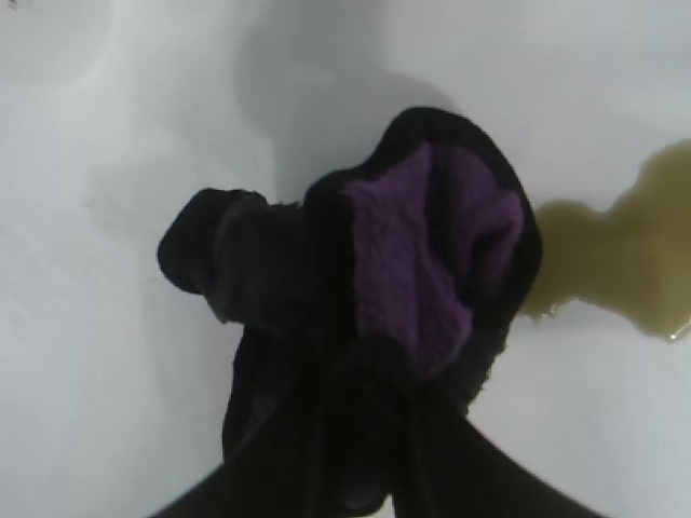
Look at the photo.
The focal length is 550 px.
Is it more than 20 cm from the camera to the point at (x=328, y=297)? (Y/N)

N

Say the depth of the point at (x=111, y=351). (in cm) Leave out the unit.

22.5

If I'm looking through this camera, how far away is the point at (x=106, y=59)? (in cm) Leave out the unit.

21.4

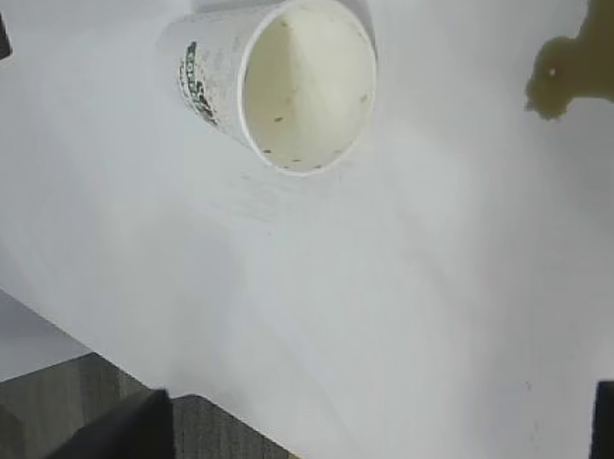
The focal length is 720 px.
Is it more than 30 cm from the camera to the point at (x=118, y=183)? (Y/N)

Y

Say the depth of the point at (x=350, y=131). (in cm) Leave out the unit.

39.8

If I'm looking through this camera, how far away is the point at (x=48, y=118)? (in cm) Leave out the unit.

62.1

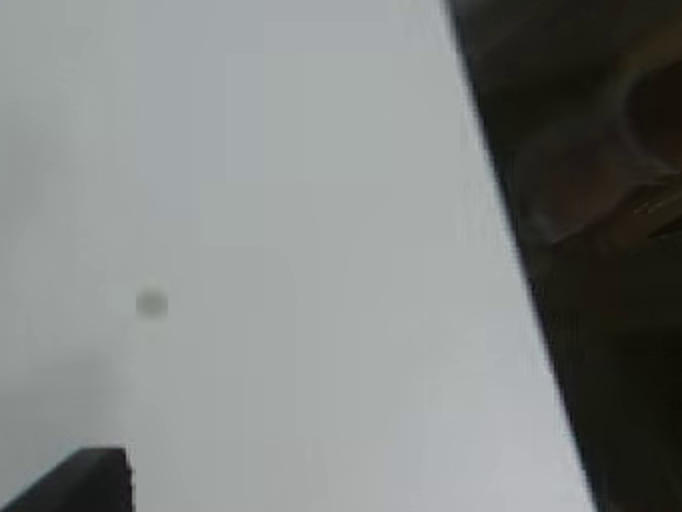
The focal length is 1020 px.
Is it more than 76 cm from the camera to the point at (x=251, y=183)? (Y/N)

N

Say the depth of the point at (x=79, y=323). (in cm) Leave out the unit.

42.5

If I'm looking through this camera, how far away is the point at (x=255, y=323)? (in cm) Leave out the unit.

43.4

